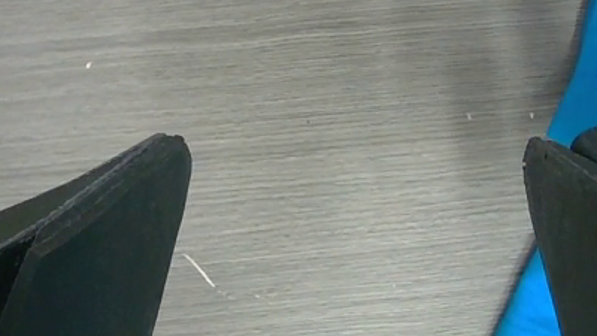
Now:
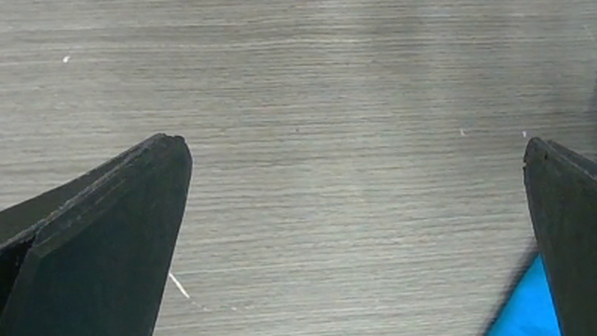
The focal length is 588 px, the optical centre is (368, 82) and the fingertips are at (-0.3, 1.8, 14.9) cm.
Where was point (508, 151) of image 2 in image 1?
[515, 133]
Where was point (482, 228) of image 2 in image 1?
[494, 210]
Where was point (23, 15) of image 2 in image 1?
[48, 26]
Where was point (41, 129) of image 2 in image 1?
[69, 131]
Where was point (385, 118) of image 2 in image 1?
[392, 106]
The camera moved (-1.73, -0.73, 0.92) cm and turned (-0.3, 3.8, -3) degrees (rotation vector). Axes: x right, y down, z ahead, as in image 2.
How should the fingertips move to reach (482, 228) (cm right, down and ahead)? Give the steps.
Same point in image 1: (494, 210)
Lens distortion: small
With the camera's turn undone = (494, 210) rotated by (0.3, -3.8, 3) degrees = (447, 211)
Disparity in x = 447 − 482 = -35 px
Pixels from centre = 447 − 368 = 79 px
Depth = (focal length × move right − pixels from centre × move ahead) ÷ disparity = (588 × (-1.73) − 79 × 0.92) ÷ (-35) = (-1017.24 − 72.68) ÷ (-35) = -1089.92 ÷ (-35) = 31.1 cm
Right of the camera = (x − centre x) × depth ÷ focal length = (482 − 368) × 31.1 ÷ 588 = 6.0 cm
Down from the camera = (y − centre y) × depth ÷ focal length = (228 − 82) × 31.1 ÷ 588 = 7.7 cm
From the fingertips = (right, down, depth) − fingertips = (6.0, 7.7, 31.1) − (-0.3, 1.8, 14.9) = (6.3, 5.9, 16.2) cm
Is that point where the fingertips would close? no
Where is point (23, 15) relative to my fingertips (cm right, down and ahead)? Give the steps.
Same point in image 1: (48, 26)
Lens distortion: small
With the camera's turn undone = (48, 26) rotated by (0.3, -3.8, 3) degrees = (-1, 2)
Disparity in x = -1 − 23 = -24 px
Pixels from centre = -1 − 368 = -369 px
Depth = (focal length × move right − pixels from centre × move ahead) ÷ disparity = (588 × (-1.73) − (-369) × 0.92) ÷ (-24) = (-1017.24 − (-339.48)) ÷ (-24) = -677.76 ÷ (-24) = 28.2 cm
Right of the camera ≈ -16.8 cm
Down from the camera ≈ -3.3 cm
From the fingertips = (right, down, depth) − fingertips = (-16.8, -3.3, 28.2) − (-0.3, 1.8, 14.9) = (-16.5, -5.1, 13.3) cm
Is that point where the fingertips would close? no
